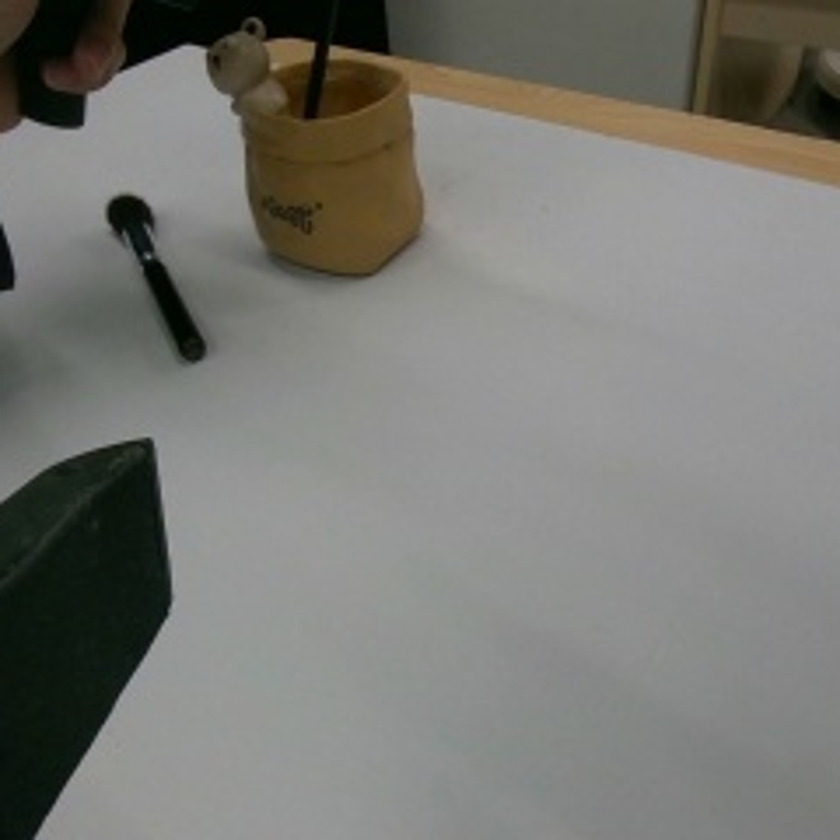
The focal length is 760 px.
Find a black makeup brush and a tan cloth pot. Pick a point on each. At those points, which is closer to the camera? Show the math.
Black makeup brush: pixel (131, 218), depth ≈ 40.0 cm
Tan cloth pot: pixel (330, 166), depth ≈ 32.1 cm
Depths: 32.1 < 40.0
Closer: tan cloth pot
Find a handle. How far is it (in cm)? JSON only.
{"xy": [57, 110], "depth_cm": 29.3}
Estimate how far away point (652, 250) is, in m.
0.357
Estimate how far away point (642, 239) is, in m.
0.364
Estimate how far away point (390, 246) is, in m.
0.357
